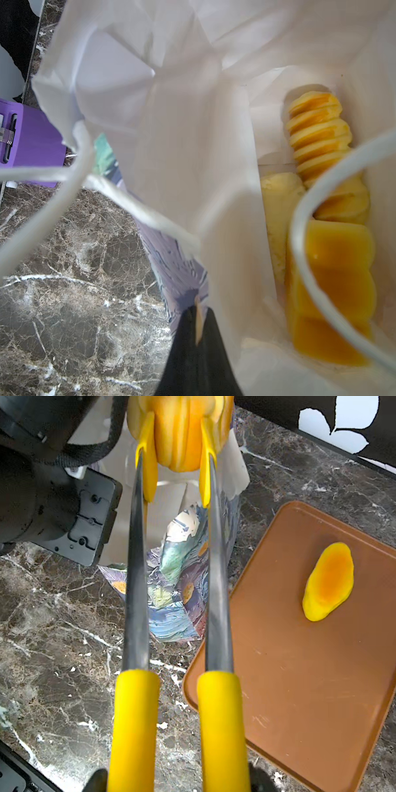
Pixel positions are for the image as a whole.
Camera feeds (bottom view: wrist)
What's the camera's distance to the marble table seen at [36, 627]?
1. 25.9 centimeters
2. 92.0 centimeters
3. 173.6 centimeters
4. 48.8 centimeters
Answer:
4
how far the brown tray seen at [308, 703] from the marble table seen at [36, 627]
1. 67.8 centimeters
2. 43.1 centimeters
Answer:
2
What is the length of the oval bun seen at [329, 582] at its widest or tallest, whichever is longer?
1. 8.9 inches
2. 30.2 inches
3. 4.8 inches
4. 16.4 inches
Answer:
3
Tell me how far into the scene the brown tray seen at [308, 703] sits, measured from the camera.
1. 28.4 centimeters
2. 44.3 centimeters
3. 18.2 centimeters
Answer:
2
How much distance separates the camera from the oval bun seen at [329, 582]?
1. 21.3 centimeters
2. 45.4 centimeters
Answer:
2
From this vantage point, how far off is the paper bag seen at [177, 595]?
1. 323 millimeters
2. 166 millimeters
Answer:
1
